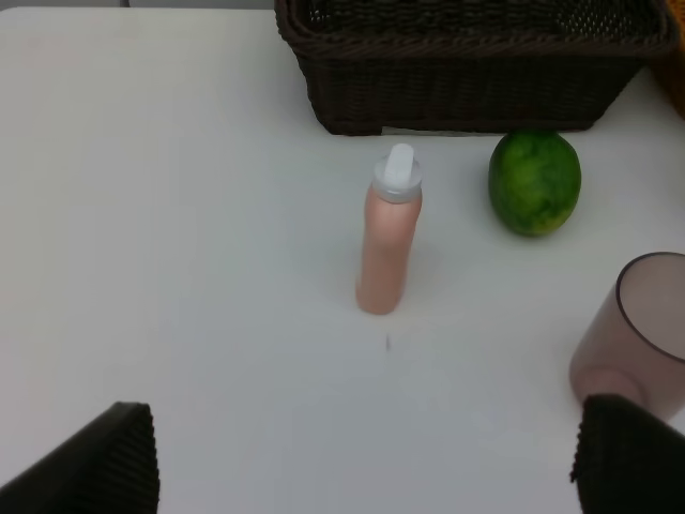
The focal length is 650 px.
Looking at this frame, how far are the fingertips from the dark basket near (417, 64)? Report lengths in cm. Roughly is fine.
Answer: Looks like 39 cm.
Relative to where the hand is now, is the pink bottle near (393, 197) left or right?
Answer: From what I can see, right.
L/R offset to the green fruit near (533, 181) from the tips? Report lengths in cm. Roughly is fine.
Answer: Around 12 cm to the right.
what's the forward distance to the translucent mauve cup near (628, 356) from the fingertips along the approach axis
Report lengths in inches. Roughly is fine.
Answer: 7 in.
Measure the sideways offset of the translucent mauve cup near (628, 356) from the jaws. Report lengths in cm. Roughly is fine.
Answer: Roughly 14 cm to the right for the translucent mauve cup near (628, 356).
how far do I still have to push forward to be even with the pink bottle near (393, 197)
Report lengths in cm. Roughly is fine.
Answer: Roughly 23 cm.
